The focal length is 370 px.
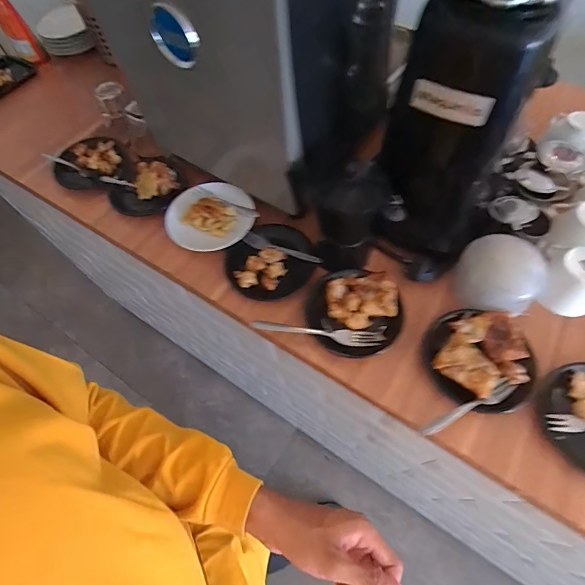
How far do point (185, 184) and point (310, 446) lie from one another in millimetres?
1087

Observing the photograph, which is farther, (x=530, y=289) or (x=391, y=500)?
(x=391, y=500)

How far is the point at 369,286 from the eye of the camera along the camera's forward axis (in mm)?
552

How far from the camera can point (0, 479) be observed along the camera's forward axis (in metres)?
0.193

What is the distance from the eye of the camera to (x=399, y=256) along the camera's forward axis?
23.01 inches

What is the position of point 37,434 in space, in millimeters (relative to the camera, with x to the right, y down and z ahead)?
(-155, 86, 225)

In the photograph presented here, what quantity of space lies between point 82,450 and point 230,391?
131.0cm

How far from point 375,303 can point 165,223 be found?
0.393 metres

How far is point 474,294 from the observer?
20.57 inches

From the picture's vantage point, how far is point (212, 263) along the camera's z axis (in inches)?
24.12

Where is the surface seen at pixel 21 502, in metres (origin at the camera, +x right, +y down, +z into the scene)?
(-0.145, 0.112, 0.198)

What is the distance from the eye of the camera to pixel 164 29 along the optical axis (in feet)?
1.478

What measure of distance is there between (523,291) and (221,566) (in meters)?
0.503

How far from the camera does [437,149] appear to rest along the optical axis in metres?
0.523

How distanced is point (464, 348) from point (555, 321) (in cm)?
15.5

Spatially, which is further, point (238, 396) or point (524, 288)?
point (238, 396)

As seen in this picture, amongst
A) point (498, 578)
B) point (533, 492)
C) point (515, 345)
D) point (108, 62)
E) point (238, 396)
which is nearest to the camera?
point (533, 492)

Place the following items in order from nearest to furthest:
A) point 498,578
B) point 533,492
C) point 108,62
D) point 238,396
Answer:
1. point 533,492
2. point 108,62
3. point 498,578
4. point 238,396

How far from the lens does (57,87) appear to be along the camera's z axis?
928 millimetres

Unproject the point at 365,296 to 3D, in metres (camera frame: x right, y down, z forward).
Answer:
(0.108, 0.006, 0.548)

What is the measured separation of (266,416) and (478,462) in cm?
109.0

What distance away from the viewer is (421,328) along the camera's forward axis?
0.526 meters
